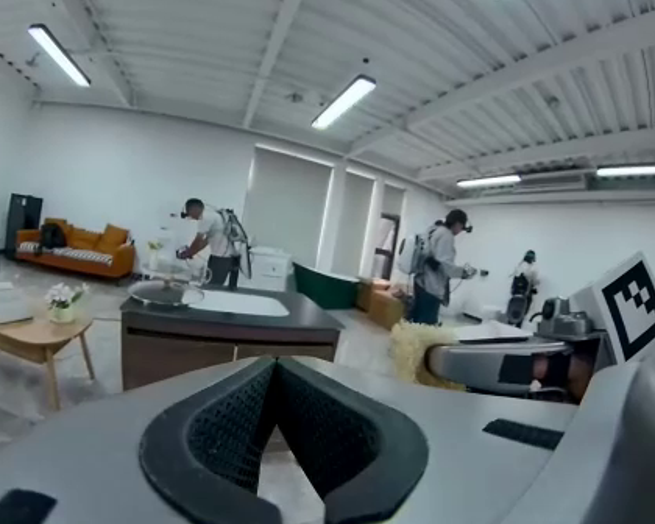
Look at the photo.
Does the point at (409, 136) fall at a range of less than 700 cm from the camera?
yes
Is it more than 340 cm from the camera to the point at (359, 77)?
no
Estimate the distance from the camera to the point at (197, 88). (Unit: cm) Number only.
232
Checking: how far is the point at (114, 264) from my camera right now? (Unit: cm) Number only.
222
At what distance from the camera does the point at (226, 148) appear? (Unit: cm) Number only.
325
